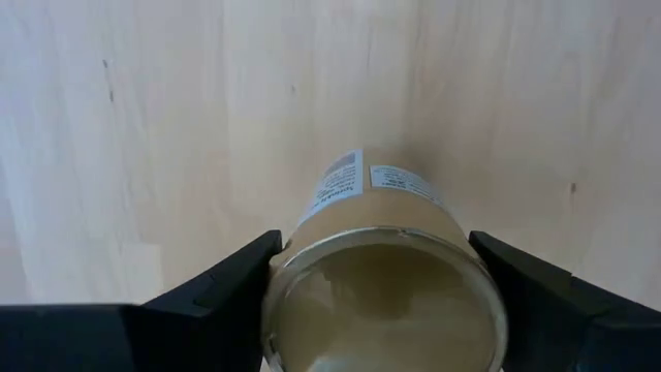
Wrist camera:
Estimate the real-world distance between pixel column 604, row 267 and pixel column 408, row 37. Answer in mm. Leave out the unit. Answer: 162
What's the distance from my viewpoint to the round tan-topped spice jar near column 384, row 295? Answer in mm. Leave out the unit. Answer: 79
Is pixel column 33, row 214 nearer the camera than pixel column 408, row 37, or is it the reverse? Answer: pixel column 408, row 37
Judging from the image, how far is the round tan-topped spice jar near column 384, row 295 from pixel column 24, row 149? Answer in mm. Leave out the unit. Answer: 224
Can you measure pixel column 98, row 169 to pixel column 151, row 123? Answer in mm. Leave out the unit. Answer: 44
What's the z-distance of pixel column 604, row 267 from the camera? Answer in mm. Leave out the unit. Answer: 180
